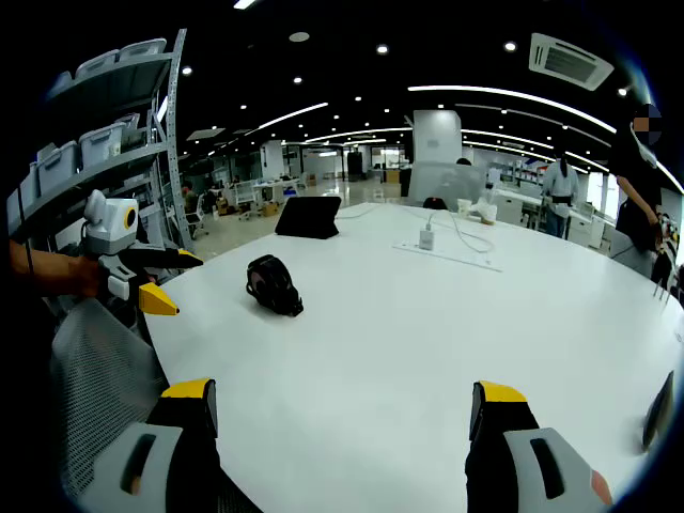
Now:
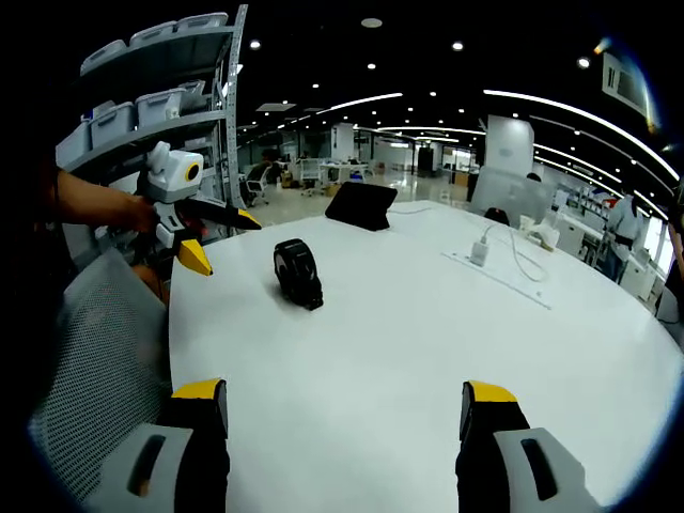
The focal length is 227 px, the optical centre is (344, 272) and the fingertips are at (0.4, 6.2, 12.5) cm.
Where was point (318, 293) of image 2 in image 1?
[297, 300]
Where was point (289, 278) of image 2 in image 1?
[267, 291]
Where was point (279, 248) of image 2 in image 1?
[253, 266]
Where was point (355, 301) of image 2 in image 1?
[331, 301]
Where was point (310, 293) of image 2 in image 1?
[290, 301]
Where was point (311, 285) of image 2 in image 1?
[289, 294]
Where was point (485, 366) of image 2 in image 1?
[461, 342]
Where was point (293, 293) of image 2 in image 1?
[274, 304]
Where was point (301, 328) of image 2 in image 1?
[288, 335]
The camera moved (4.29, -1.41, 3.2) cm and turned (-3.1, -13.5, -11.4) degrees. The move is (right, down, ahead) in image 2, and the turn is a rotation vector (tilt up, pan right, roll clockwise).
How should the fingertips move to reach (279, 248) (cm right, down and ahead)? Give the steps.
In image 1: (253, 266)
Lens distortion: too large to triangulate
Estimated depth ≈ 33.4 cm
Right of the camera ≈ -9.9 cm
Down from the camera ≈ -3.7 cm
From the fingertips = (right, down, depth) - fingertips = (-9.9, -3.7, 33.4) - (0.4, 6.2, 12.5) = (-10.3, -9.9, 20.9) cm
Would the fingertips close on that exact spot? no
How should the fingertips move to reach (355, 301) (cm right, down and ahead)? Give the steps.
In image 1: (331, 301)
Lens distortion: small
Corrected for the turn = (331, 301) rotated by (3.1, 13.5, 11.4) degrees = (380, 291)
Shift in x = 380 - 355 = 25 px
Pixels from centre = 380 - 344 = 36 px
Depth = (focal length × move right - pixels from centre × move ahead) / shift = (227 × 4.29 - 36 × 3.2) / 25 = (973.83 - 115.2) / 25 = 858.63 / 25 = 34.3 cm
Right of the camera = (x - centre x) × depth / focal length = (355 - 344) × 34.3 / 227 = 1.7 cm
Down from the camera = (y - centre y) × depth / focal length = (301 - 272) × 34.3 / 227 = 4.4 cm
From the fingertips = (right, down, depth) - fingertips = (1.7, 4.4, 34.3) - (0.4, 6.2, 12.5) = (1.3, -1.8, 21.8) cm
Would the fingertips close on that exact spot? no
